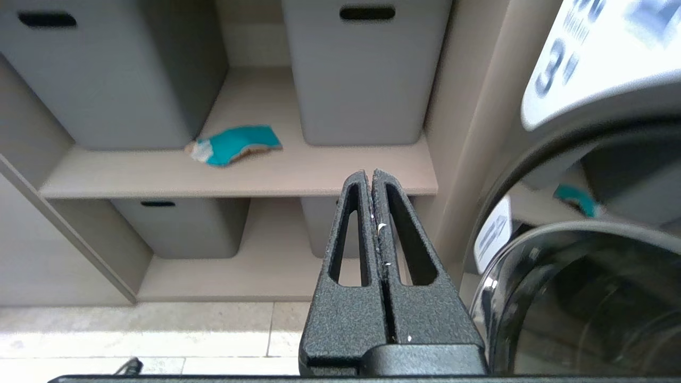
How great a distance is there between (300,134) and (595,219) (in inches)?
22.18

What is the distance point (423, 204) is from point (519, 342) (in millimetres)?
338

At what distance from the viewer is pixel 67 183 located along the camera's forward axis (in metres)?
0.63

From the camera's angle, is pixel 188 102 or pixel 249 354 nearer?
pixel 188 102

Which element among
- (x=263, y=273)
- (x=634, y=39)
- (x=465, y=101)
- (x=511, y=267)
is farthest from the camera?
(x=263, y=273)

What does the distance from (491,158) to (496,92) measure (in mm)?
107

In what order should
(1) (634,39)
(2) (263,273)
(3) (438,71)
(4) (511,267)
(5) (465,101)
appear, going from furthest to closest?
(2) (263,273) → (3) (438,71) → (5) (465,101) → (4) (511,267) → (1) (634,39)

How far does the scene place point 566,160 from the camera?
0.27 meters

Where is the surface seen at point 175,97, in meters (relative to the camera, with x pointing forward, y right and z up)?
(0.614, -0.299, 0.172)

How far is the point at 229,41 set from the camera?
2.788 ft

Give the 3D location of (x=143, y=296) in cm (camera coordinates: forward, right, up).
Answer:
(91.5, -53.5, -27.8)

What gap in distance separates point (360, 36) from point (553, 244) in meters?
0.39

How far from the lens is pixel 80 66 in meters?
0.54

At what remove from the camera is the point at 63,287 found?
0.83 meters

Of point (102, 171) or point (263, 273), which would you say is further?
point (263, 273)

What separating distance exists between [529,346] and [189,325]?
32.18 inches

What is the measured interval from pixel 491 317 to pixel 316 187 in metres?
0.35

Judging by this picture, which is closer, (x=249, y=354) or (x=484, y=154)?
(x=484, y=154)

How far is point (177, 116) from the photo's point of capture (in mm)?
634

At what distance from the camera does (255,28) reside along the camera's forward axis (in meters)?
0.82

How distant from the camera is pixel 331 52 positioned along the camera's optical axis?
53.1 cm

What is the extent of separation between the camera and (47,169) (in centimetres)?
63.6

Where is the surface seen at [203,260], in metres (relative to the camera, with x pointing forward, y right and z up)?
(0.990, -0.401, -0.196)
